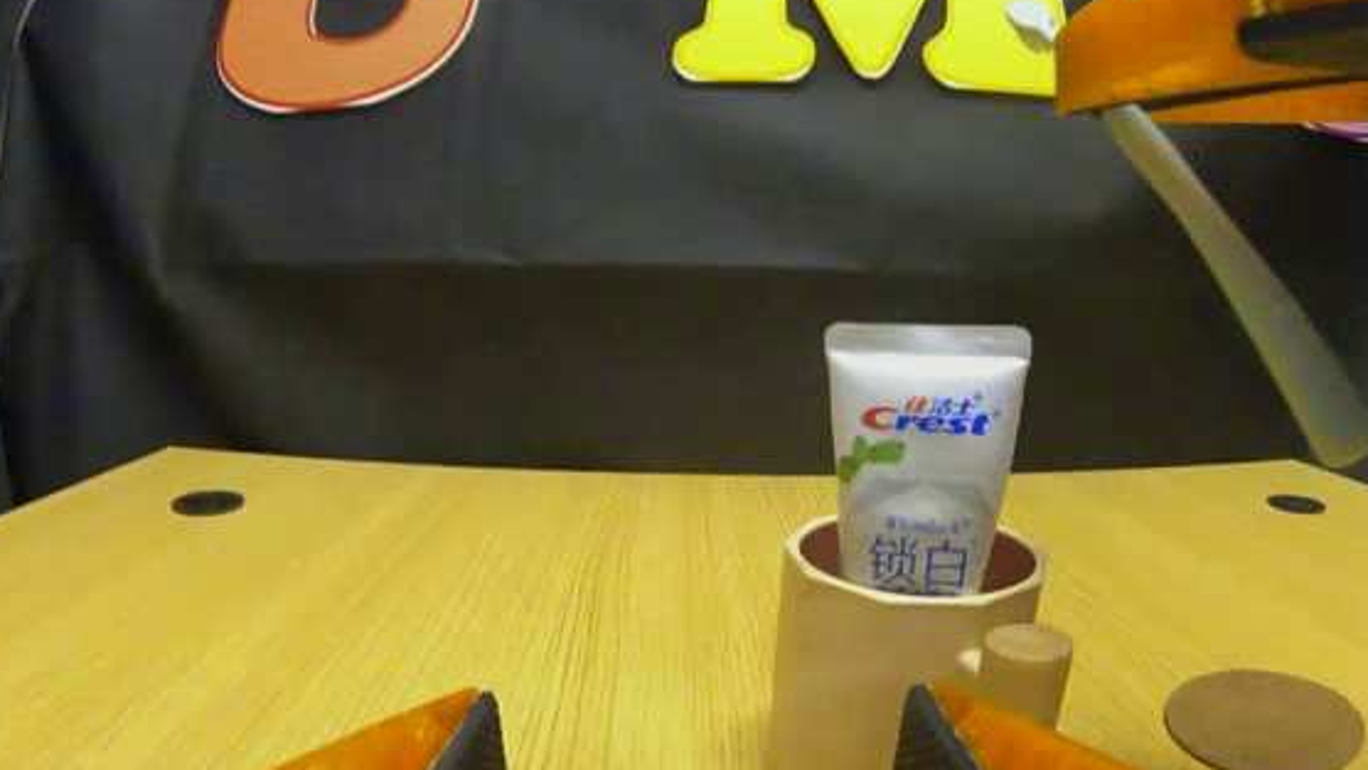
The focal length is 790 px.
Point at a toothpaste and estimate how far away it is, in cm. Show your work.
Location: (921, 380)
Edge pixels: (836, 457), (1009, 462)
Size in pixels = sqrt((1009 - 836)^2 + (462 - 457)^2) = 173 px
Actual size: about 4.0 cm
Depth = focal length * actual size / size in pixels = 790 * 4.0 / 173 = 18.3 cm
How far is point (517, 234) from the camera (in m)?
0.564
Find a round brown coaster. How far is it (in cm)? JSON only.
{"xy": [1260, 724], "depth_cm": 22.6}
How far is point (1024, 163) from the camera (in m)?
0.549
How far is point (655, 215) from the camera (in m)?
0.562
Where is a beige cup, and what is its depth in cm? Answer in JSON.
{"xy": [867, 643], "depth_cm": 18.4}
